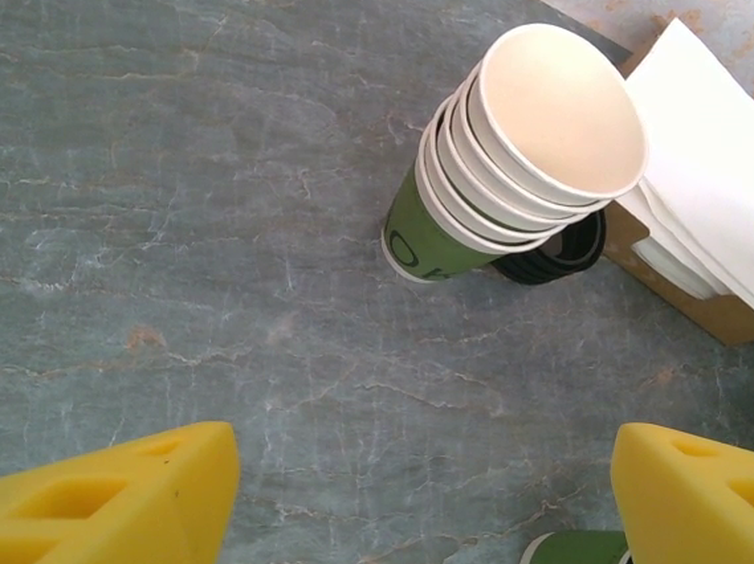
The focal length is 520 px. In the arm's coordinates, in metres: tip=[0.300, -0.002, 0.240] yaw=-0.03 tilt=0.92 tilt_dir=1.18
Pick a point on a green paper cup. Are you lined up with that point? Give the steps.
Green paper cup: at (426, 242)
Where the gripper would land if lowered vertically: (258, 459)
Offset right in the image ≈ 0.073 m
Offset up in the image ≈ 0.115 m
Image right, in the arm's axes = (cos(yaw), sin(yaw)) = (cos(-0.03), sin(-0.03)) = (1.000, -0.030)
Image up, in the arm's axes = (-sin(yaw), cos(yaw)) = (0.030, 1.000)
Move = offset right · image right + offset up · image up = 0.073 · (1.000, -0.030) + 0.115 · (0.030, 1.000) = (0.076, 0.113) m
Goal = tip + move = (0.300, -0.002) + (0.076, 0.113) = (0.376, 0.111) m
Distance to move = √(0.076² + 0.113²) = 0.136 m
Lined up (within 0.02 m)? 0.136 ≥ 0.02, so no
